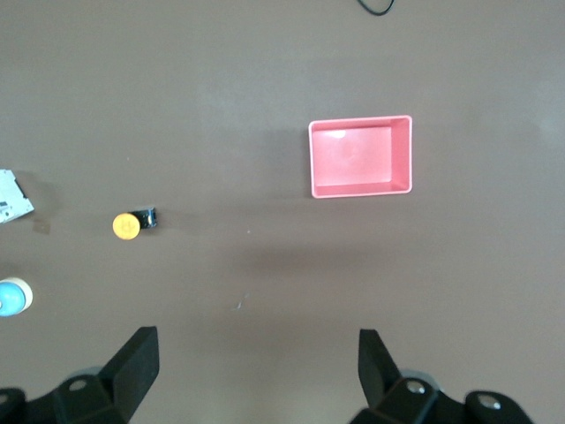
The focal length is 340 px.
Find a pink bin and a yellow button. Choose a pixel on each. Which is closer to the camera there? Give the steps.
Pink bin: at (360, 156), depth ≈ 55.4 cm
Yellow button: at (126, 226), depth ≈ 49.7 cm
Depths: 49.7 < 55.4
Closer: yellow button
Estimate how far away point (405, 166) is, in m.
0.50
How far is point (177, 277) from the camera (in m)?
0.59
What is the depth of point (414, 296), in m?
0.59
